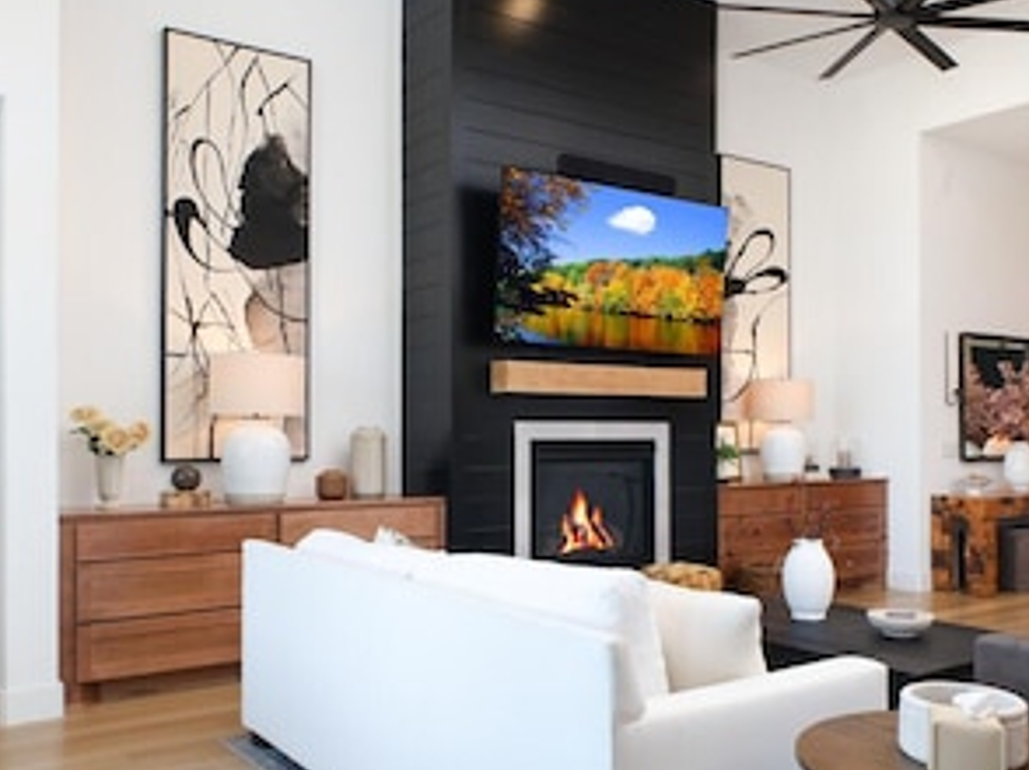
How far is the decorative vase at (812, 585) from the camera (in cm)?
392.4
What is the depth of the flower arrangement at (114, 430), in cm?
453.9
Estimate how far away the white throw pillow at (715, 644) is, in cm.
245.9
